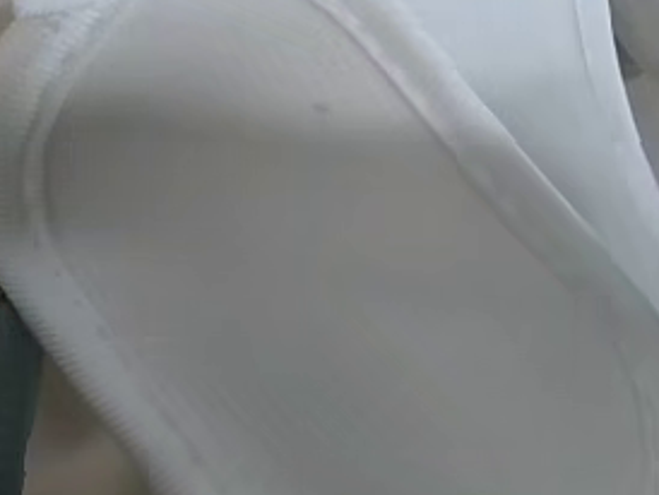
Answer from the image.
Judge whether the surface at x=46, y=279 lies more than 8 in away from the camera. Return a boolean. False
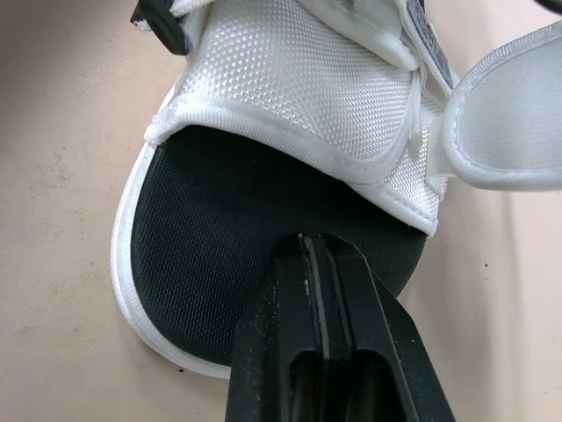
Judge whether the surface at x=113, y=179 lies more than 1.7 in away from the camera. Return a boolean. True
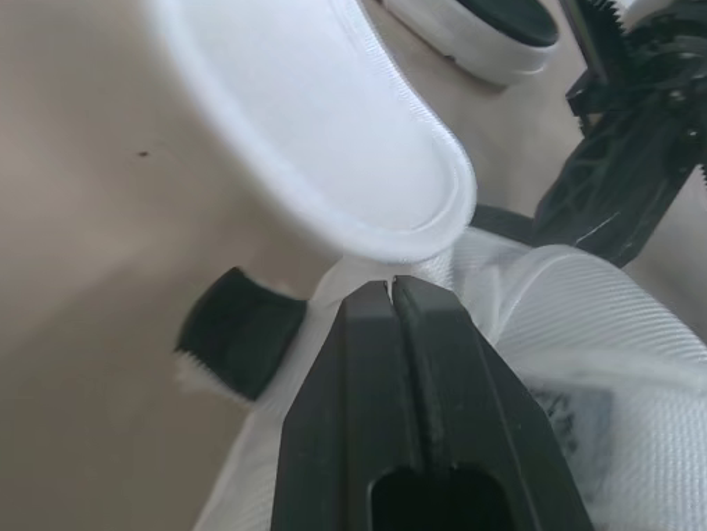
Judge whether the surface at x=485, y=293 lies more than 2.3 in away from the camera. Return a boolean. True
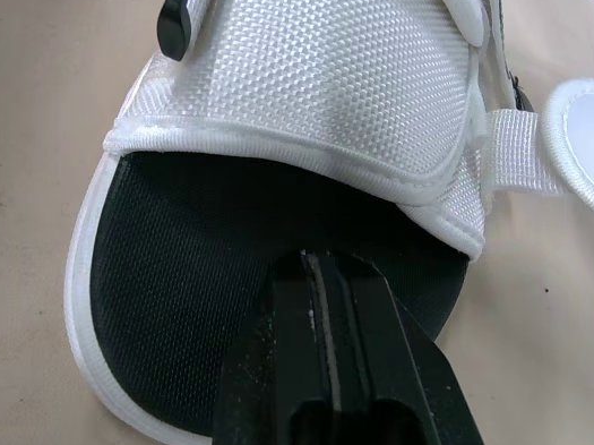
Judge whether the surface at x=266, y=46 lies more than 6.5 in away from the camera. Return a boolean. False
